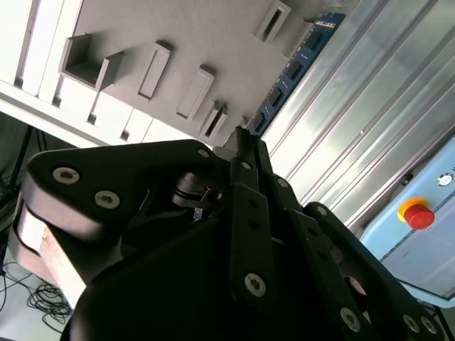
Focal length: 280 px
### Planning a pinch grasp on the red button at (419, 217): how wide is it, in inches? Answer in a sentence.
The width of the red button at (419, 217) is 1.1in.

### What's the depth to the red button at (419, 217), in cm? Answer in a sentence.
The estimated depth of the red button at (419, 217) from the camera is 32.1cm.

